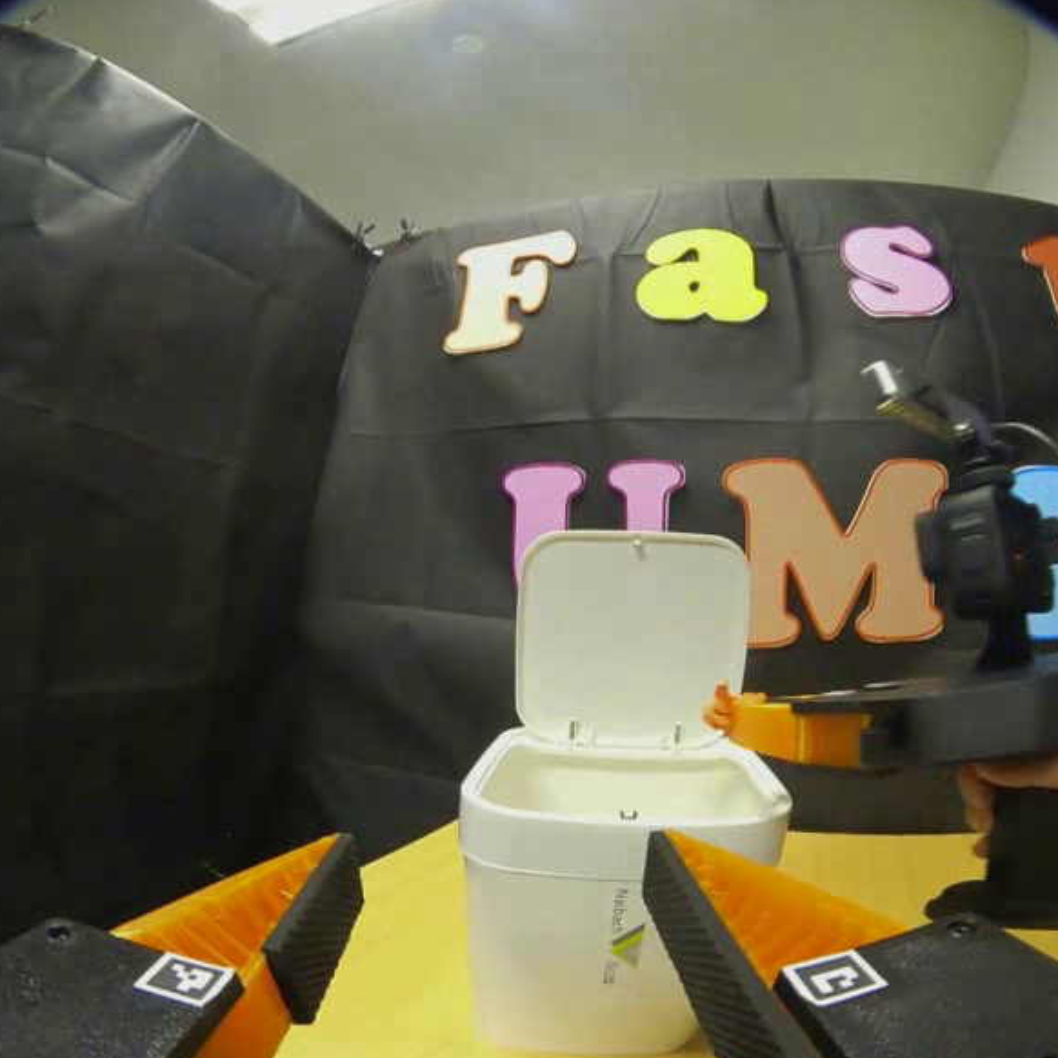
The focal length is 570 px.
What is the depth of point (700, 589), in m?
0.420
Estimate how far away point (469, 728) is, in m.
0.971
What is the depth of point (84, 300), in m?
0.495
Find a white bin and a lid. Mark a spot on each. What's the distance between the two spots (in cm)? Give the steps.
White bin: at (611, 768), depth ≈ 43.1 cm
Lid: at (635, 600), depth ≈ 42.8 cm
Difference across the image ≈ 15.5 cm
Depth difference = 43.1 - 42.8 = 0.3 cm
Total distance = √(difference across the image² + depth difference²) = √(15.5² + 0.3²) = 15.5 cm
